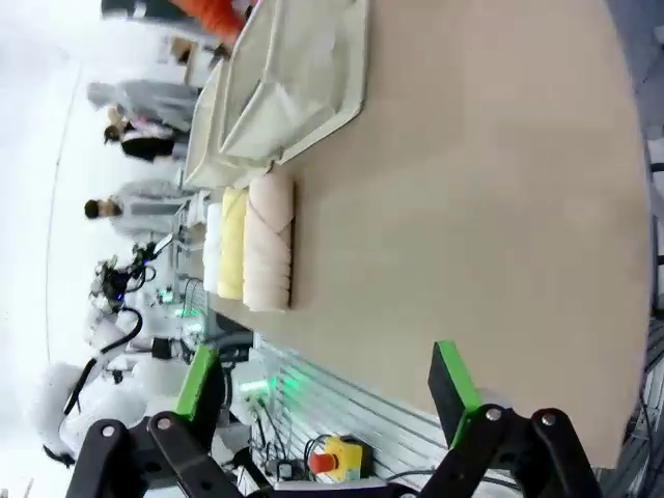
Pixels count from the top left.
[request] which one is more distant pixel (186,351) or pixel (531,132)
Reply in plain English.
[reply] That's pixel (186,351).
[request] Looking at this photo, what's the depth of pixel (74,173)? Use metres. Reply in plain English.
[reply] About 4.19 m from the camera.
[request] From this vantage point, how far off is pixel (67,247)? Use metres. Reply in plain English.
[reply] I'd say 4.13 m.
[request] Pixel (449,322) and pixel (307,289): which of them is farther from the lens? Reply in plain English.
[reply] Pixel (307,289) sits farther back.
